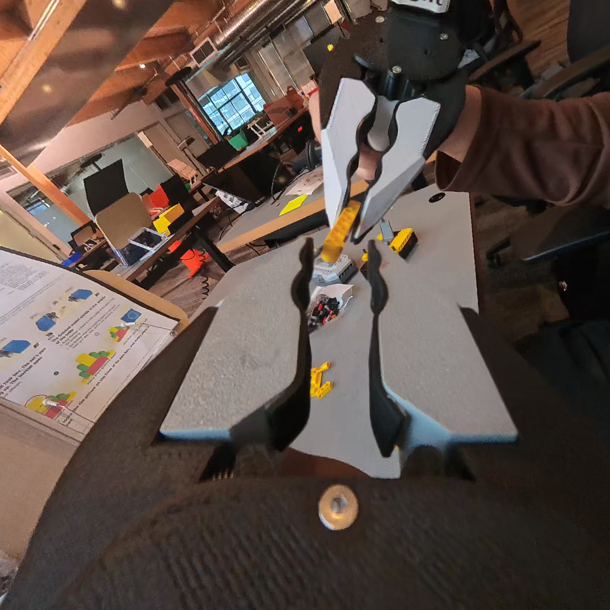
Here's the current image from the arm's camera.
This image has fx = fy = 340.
camera to the spot at (348, 212) distance pls
a) 0.27 m
b) 0.64 m
c) 0.42 m
d) 0.18 m
d) 0.18 m
Verify: the spot at (38, 368) has smaller depth from the camera than the spot at (150, 259).
a) No
b) Yes
b) Yes
Find the depth of the spot at (559, 234).
a) 0.38 m
b) 0.17 m
a) 0.38 m
The spot at (326, 353) — depth?
a) 0.24 m
b) 0.50 m
b) 0.50 m
Tell me the distance from the camera to the spot at (507, 282).
a) 1.26 m
b) 0.57 m
a) 1.26 m
So how far away from us is the spot at (509, 53) in this picture?
a) 0.19 m
b) 1.01 m
c) 0.33 m
d) 0.57 m
b) 1.01 m
